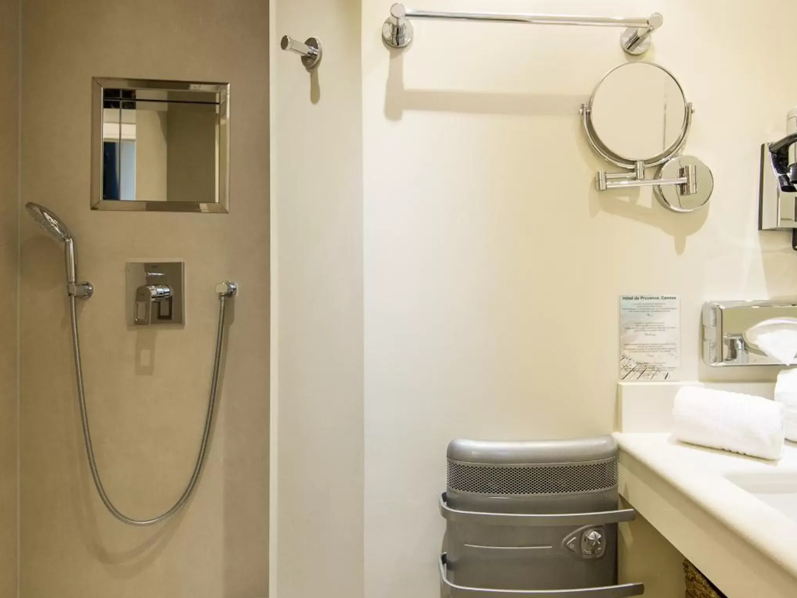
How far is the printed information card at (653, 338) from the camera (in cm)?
105.0
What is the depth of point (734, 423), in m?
0.89
